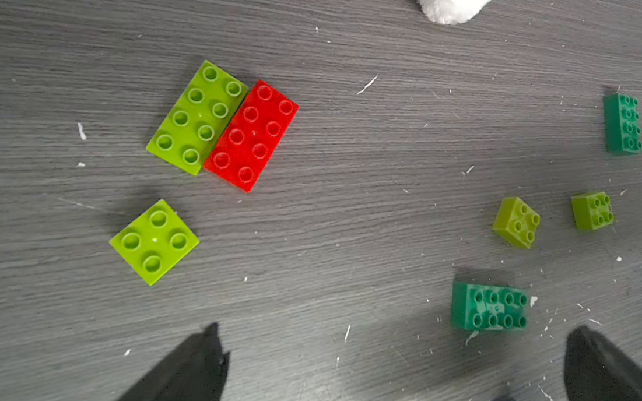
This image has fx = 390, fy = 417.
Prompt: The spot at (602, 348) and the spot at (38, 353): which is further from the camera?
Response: The more distant is the spot at (38, 353).

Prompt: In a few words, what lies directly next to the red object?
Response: A long lime green brick

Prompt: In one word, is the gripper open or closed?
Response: Open

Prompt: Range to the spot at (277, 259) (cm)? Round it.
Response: Maybe 28 cm.

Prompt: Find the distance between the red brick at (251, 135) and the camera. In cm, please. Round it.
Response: The camera is 26 cm from the red brick at (251, 135).

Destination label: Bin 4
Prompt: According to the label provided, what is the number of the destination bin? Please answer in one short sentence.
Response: The destination bin is number 4.

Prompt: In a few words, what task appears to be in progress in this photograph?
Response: Picking up toy bricks

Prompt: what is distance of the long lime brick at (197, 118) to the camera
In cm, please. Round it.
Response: Estimated at 26 cm.

